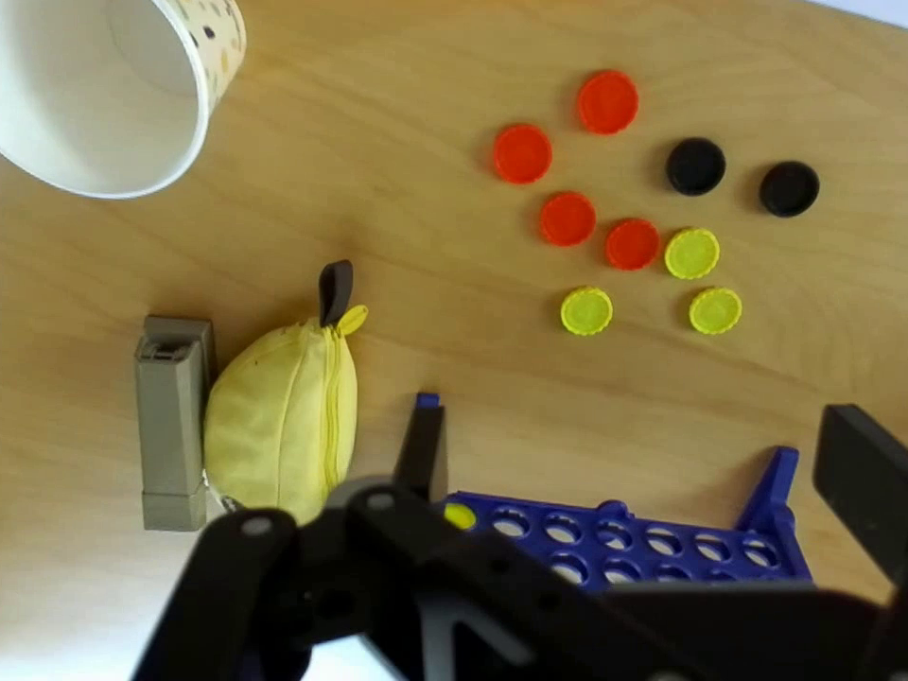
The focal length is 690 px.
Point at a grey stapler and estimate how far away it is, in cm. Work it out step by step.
Pixel: (171, 436)
Endpoints: (173, 318), (176, 530)
Size in the image = sqrt((176 - 173)^2 + (530 - 318)^2) = 212 px
Physical size: about 13.5 cm
Depth = focal length * physical size / size in the image = 690 * 13.5 / 212 = 43.9 cm
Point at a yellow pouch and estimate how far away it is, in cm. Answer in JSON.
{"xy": [284, 417], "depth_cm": 41.6}
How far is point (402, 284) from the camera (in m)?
0.420
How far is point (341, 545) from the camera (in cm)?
11.2
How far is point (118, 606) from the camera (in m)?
0.582
